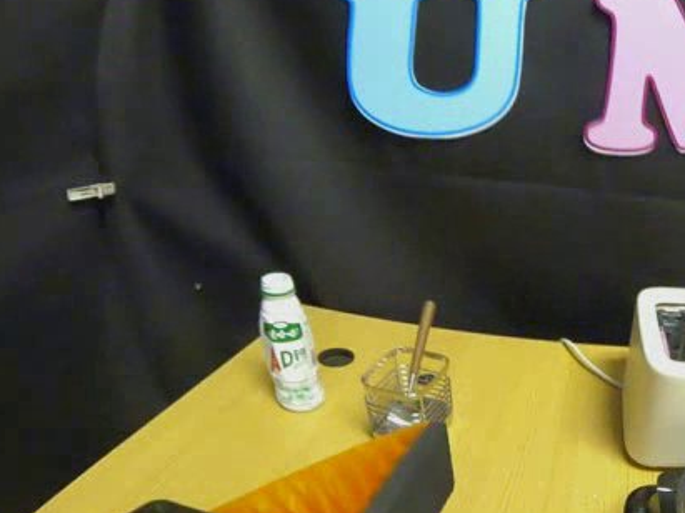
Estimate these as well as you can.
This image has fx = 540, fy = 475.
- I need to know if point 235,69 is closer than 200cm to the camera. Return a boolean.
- True
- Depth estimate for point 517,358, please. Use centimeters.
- 77.9cm.
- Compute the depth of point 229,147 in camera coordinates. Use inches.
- 38.6in.
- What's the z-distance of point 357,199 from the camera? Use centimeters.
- 93.2cm.
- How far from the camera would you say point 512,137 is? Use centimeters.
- 80.5cm.
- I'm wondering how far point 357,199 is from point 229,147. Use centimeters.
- 27.5cm.
